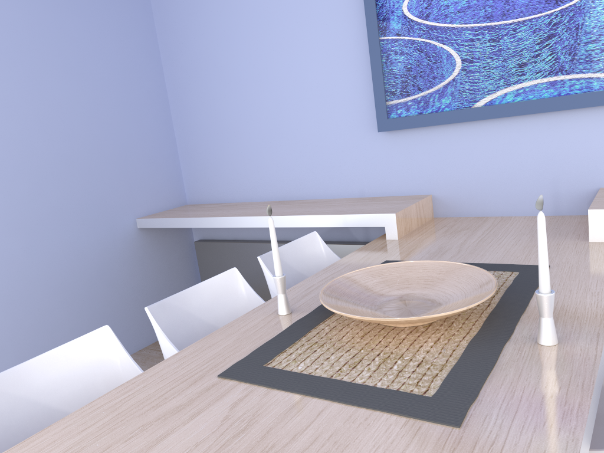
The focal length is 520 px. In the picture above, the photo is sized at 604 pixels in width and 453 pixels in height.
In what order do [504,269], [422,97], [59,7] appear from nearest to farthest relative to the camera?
[504,269] < [422,97] < [59,7]

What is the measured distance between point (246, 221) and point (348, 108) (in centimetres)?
83

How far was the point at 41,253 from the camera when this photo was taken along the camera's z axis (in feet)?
9.45

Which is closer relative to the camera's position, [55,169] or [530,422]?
[530,422]

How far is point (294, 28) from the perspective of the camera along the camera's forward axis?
116 inches

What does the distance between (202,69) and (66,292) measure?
5.28ft

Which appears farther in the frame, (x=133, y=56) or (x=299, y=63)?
(x=133, y=56)

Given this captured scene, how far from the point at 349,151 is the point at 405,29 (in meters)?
0.71

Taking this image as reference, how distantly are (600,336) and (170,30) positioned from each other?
3.15 meters

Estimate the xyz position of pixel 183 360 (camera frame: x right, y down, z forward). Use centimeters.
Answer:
(-32, 36, 140)

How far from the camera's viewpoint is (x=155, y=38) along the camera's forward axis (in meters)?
3.53

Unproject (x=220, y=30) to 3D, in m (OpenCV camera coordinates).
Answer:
(-0.50, -1.21, 3.23)

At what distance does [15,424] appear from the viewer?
1.34 m

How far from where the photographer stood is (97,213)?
3161 millimetres

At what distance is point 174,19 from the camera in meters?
3.42

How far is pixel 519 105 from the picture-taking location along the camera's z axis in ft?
7.62

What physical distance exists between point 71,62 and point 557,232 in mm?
2719

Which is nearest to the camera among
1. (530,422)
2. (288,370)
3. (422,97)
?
(530,422)

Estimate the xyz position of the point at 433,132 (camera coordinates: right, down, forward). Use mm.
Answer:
(665, -475, 2638)

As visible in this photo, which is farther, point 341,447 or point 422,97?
point 422,97

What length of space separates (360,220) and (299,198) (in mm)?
804

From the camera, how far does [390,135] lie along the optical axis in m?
2.77

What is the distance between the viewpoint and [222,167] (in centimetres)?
349
